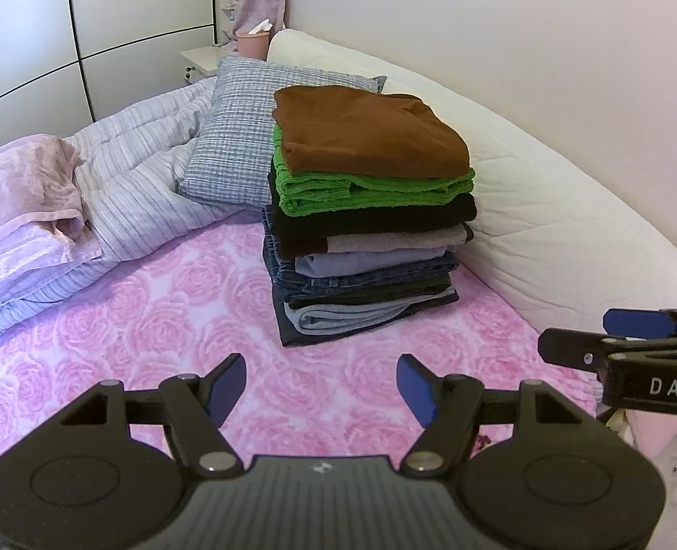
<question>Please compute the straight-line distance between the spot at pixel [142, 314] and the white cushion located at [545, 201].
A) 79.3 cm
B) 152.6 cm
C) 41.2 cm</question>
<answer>A) 79.3 cm</answer>
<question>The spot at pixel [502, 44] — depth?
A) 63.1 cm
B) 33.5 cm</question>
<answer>A) 63.1 cm</answer>
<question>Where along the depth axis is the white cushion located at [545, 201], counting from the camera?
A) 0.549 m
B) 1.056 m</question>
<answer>A) 0.549 m</answer>
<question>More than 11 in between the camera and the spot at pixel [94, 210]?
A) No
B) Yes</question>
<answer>B) Yes</answer>
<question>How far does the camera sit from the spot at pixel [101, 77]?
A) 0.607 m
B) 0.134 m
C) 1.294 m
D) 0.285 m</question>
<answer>C) 1.294 m</answer>
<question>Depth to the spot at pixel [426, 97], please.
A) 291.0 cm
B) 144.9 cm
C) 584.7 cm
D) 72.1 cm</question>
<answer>D) 72.1 cm</answer>
